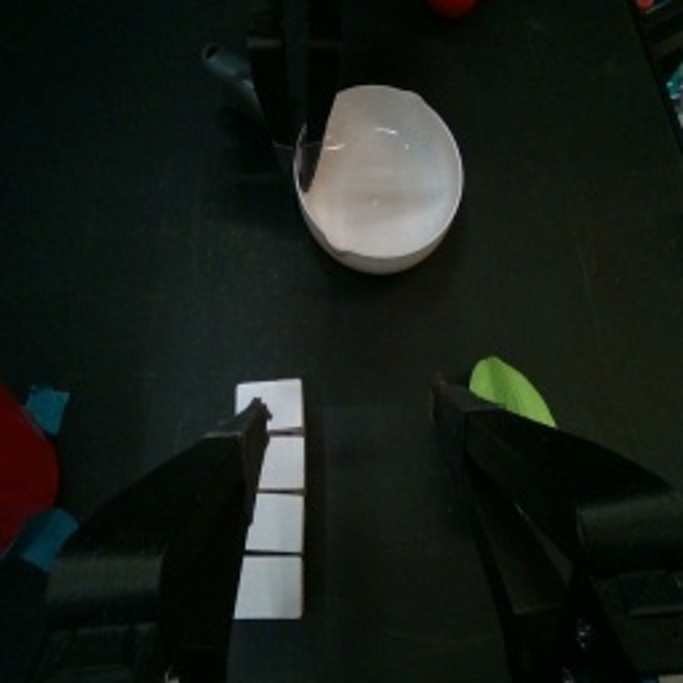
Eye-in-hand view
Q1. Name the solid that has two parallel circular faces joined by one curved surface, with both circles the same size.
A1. A cylinder

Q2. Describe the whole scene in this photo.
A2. A dark surface is seen from above, with black gripper fingers reaching in from the bottom corners. A round white vessel with a dark handle sits near the top, held or touched by another dark gripper-like tool. Below it are a row of white rectangular pieces and a green leaf-shaped object, with a red object and blue patches at the left edge.

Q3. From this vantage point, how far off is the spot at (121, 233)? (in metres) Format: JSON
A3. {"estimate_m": 0.281}

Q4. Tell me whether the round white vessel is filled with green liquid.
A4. No, there is no green liquid in the white vessel.

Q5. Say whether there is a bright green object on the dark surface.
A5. Yes, there is a bright green, leaf-shaped object on the surface.

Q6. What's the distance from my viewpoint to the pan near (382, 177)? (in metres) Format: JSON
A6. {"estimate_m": 0.296}

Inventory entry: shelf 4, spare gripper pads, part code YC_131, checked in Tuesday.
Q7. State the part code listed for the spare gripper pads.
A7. The part code is YC_131.

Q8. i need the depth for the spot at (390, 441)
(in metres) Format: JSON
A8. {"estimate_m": 0.250}

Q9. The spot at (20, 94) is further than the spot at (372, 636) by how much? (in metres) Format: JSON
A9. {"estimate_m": 0.089}

